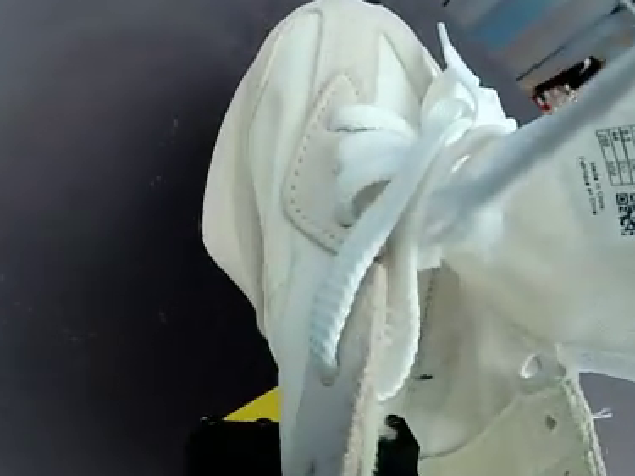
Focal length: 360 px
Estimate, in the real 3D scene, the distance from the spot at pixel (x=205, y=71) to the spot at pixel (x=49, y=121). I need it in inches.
4.6 inches
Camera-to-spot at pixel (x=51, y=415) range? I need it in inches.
5.8 inches
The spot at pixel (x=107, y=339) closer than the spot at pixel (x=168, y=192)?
yes
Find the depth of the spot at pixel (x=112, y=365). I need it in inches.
6.7 inches
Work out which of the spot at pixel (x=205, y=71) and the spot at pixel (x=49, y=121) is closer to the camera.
the spot at pixel (x=49, y=121)
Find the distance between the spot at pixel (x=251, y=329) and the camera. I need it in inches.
8.0 inches
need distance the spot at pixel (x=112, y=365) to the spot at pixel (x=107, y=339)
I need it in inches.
0.6 inches
